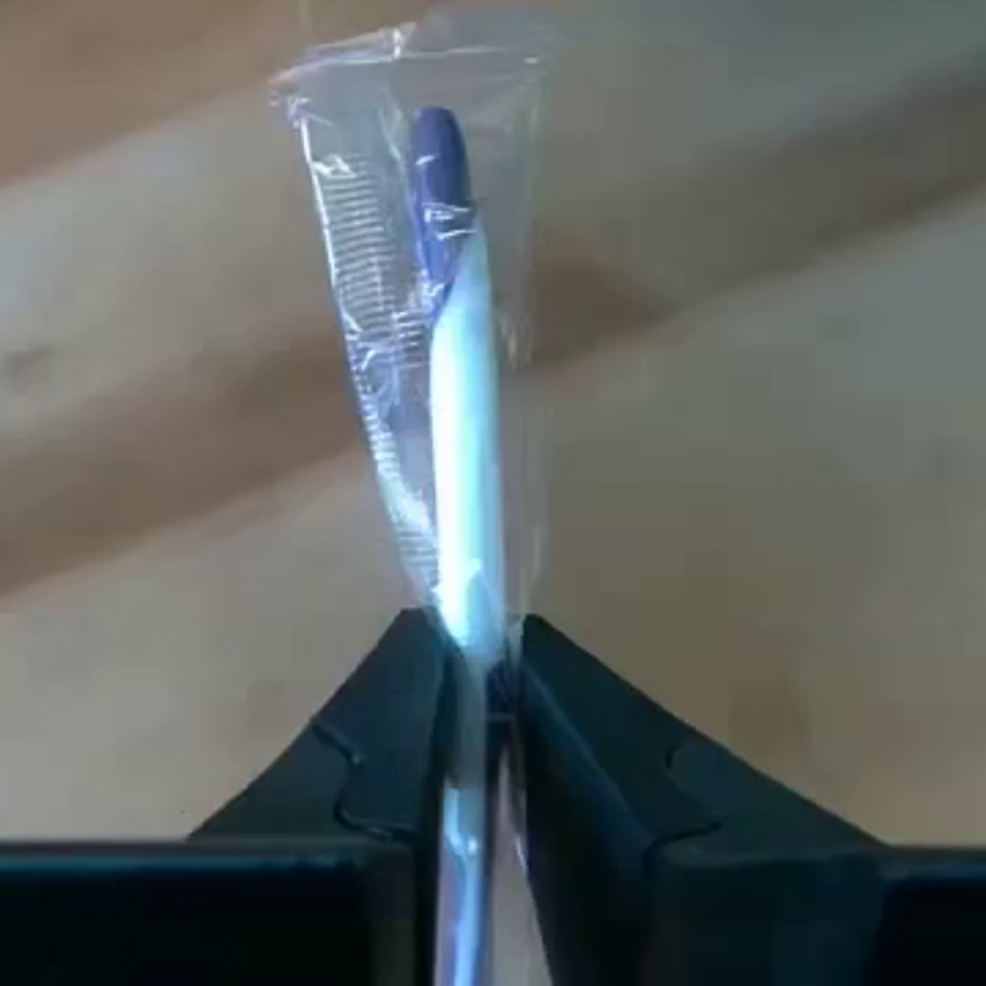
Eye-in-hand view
Cam-frame gripper up/down to face the wrapped toothbrush at pixel (445, 384): up
sideways alignment to the wrapped toothbrush at pixel (445, 384): left 3 millimetres
